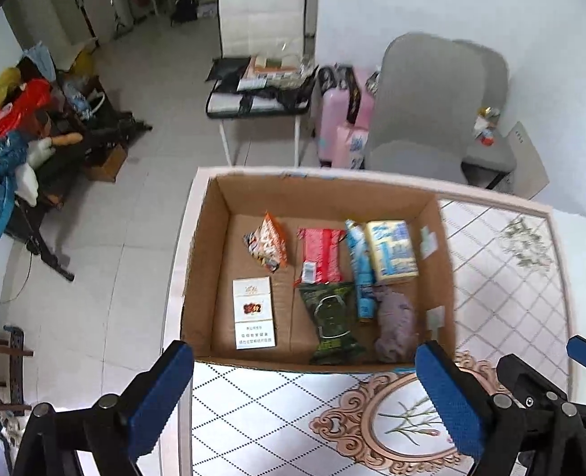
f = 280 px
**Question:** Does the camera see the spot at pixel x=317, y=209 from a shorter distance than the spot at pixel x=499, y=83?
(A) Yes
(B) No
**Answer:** (A)

